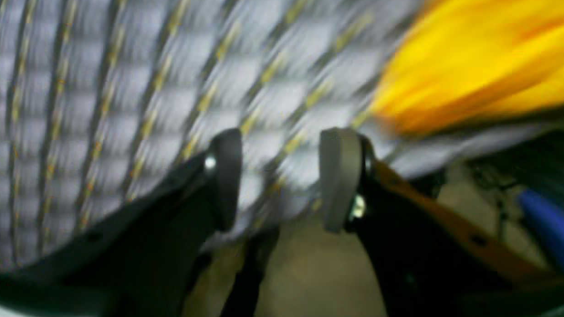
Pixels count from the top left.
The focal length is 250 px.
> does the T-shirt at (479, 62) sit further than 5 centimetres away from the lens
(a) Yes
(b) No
a
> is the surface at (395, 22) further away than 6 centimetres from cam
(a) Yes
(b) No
a
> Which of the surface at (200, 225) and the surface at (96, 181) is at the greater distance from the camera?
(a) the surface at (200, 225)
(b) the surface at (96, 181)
b
